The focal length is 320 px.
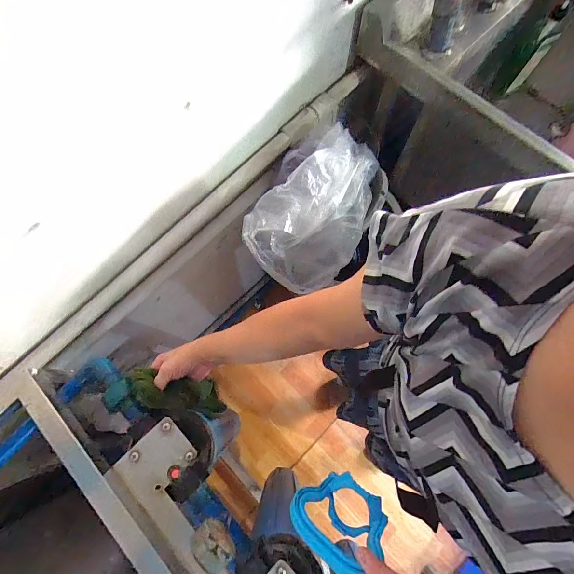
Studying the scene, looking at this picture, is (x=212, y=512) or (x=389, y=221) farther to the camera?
(x=212, y=512)

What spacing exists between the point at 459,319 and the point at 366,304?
0.316 ft

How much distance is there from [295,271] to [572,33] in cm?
120.9

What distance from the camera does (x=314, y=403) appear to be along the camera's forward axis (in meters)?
1.351

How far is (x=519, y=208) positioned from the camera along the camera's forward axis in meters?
0.196

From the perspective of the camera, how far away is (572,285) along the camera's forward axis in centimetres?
17.4

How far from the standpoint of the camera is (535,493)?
211mm

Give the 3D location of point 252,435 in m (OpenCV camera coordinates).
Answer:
(-0.136, 0.588, 1.277)

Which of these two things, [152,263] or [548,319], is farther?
[152,263]

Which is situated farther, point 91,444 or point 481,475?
point 91,444

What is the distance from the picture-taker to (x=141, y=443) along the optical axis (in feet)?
1.566

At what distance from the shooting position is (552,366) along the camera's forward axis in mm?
181

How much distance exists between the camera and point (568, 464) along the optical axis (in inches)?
7.41

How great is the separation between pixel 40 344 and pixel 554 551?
0.762m

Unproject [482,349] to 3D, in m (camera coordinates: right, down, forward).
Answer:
(0.129, 0.042, 0.213)

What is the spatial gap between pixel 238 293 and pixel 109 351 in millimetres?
599

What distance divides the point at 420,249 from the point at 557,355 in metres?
0.105

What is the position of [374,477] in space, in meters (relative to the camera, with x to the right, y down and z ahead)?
(0.331, 0.725, 1.227)

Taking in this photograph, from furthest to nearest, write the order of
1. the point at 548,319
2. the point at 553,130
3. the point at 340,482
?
the point at 553,130
the point at 340,482
the point at 548,319

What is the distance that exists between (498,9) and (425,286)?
836 mm

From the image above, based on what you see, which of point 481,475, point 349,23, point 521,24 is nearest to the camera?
point 481,475

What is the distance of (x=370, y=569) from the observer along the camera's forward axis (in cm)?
32.9

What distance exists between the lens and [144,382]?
19.50 inches
